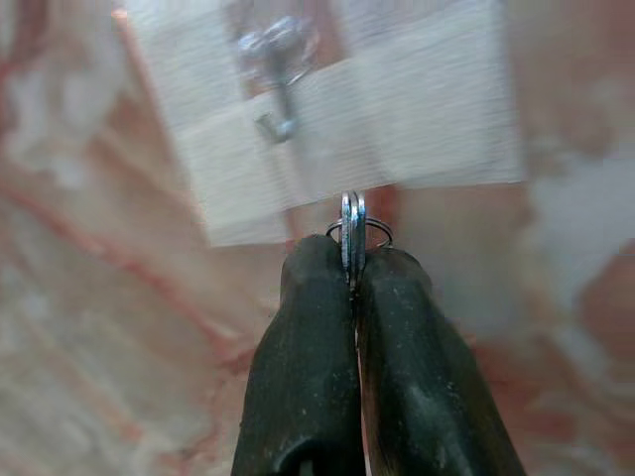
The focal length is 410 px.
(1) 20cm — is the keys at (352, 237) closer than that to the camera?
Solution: Yep.
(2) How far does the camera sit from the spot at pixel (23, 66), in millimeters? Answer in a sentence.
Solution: The depth of the spot at pixel (23, 66) is 147mm.
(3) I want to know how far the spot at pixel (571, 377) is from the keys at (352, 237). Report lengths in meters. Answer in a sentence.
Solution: Measured point to point, the spot at pixel (571, 377) and the keys at (352, 237) are 0.078m apart.
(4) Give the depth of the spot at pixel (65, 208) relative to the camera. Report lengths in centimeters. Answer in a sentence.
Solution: In this image, the depth of the spot at pixel (65, 208) is roughly 17.0cm.
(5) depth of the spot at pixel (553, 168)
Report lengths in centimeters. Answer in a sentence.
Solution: Relative to the camera, the spot at pixel (553, 168) sits at a depth of 9.6cm.
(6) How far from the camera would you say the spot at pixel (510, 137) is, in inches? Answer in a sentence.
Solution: The range from the camera to the spot at pixel (510, 137) is 3.8in.
